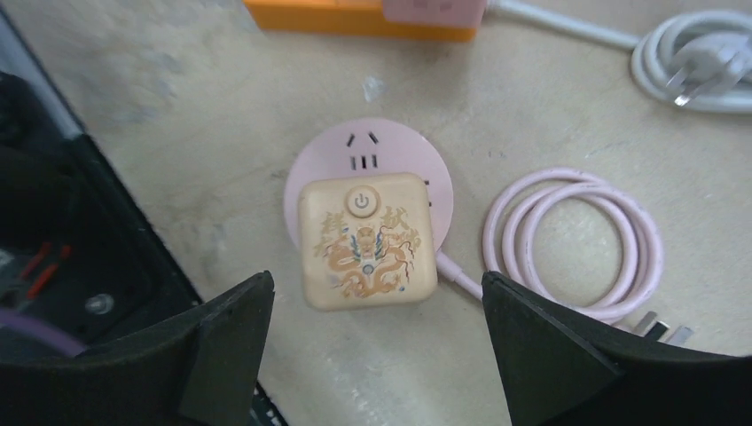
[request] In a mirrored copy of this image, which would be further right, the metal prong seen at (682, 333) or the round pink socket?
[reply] The round pink socket
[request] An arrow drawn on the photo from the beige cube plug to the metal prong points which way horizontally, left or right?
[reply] Right
